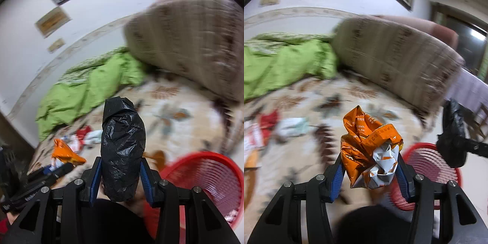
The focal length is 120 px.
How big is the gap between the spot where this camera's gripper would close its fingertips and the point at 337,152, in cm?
15.2

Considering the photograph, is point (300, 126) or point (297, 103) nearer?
point (300, 126)

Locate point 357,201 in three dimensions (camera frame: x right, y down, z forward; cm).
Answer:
(-1.9, 15.8, 19.1)

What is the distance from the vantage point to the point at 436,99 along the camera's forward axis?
0.394 m

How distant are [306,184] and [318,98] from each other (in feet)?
1.409

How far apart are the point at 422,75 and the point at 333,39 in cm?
61.3

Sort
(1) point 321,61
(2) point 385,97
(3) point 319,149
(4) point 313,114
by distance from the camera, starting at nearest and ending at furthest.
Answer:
(3) point 319,149 < (4) point 313,114 < (2) point 385,97 < (1) point 321,61

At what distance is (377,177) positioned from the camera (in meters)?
0.085

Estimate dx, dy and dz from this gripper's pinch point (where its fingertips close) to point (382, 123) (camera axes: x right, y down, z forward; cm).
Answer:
(4.9, -3.5, 24.4)

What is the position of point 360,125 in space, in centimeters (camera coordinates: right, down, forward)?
(-0.5, 0.3, 10.9)

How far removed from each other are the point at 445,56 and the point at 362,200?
0.540 meters

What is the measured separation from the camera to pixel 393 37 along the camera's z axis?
42.1cm

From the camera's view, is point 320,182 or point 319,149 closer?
point 320,182

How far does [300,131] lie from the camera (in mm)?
289

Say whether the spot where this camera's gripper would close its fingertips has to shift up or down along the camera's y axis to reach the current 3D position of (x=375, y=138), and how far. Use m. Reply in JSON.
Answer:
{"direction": "up", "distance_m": 0.024}

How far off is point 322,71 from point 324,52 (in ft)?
0.571

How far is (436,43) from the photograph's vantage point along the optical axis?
12.64 inches

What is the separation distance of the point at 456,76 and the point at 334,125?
49.6 centimetres

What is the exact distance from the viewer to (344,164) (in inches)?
3.84

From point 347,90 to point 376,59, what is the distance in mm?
223

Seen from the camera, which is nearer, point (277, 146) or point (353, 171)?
point (353, 171)

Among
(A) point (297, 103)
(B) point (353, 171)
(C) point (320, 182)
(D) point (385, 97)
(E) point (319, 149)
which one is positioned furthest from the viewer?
(D) point (385, 97)

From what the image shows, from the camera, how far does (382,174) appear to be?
3.40 inches

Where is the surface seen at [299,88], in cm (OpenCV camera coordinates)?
(-34.0, -16.8, 49.6)

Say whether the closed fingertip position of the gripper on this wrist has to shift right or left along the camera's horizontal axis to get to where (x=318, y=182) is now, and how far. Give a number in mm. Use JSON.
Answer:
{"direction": "left", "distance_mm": 37}

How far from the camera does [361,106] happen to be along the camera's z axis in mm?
433

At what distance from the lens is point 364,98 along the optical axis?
0.492 m
